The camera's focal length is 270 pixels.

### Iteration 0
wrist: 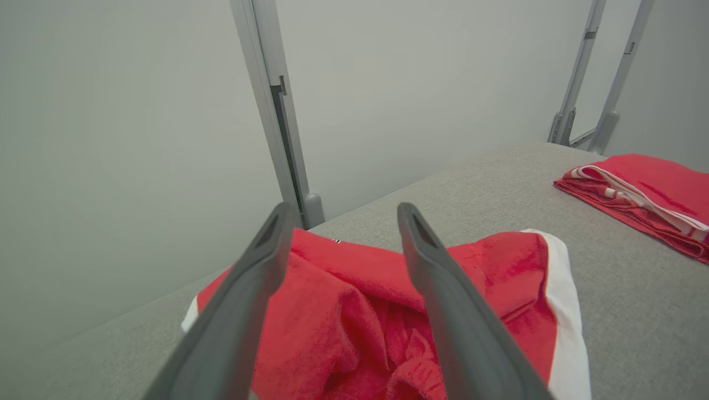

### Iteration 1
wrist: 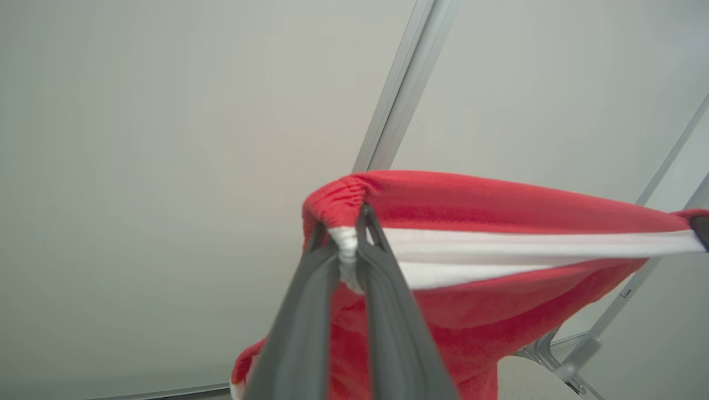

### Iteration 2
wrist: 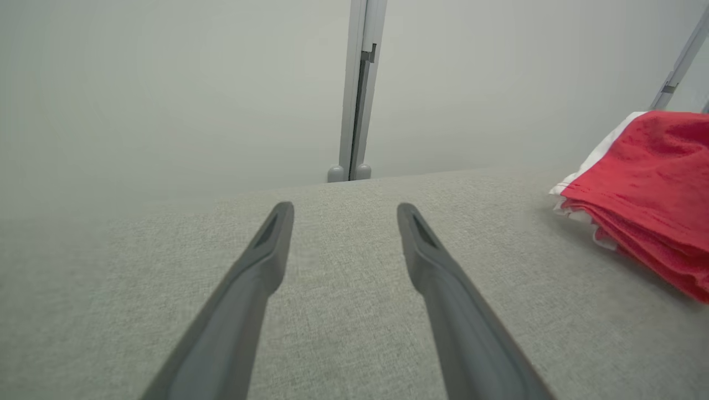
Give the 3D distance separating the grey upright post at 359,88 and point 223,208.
Looks like 41.2 cm.
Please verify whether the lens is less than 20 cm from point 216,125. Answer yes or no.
No
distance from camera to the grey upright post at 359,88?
I'd estimate 57.9 cm.
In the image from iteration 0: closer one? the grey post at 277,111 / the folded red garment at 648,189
That's the folded red garment.
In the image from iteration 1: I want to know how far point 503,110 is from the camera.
Depth: 48.4 cm.
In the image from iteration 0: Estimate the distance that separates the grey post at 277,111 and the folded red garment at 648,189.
Roughly 56.5 cm in a straight line.
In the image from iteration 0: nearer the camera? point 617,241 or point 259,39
Point 617,241, it seems.
